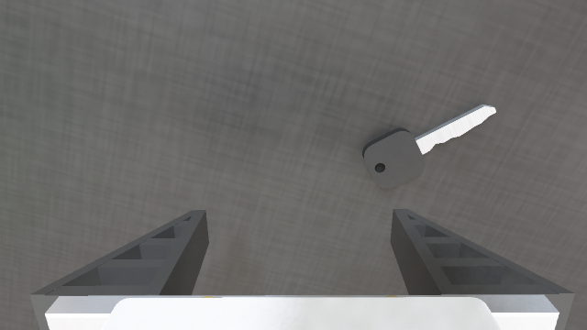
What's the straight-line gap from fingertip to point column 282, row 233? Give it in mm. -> 45 mm
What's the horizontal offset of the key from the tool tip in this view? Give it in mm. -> 41 mm right
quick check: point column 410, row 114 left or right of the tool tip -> right
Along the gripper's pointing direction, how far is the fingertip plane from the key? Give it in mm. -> 33 mm
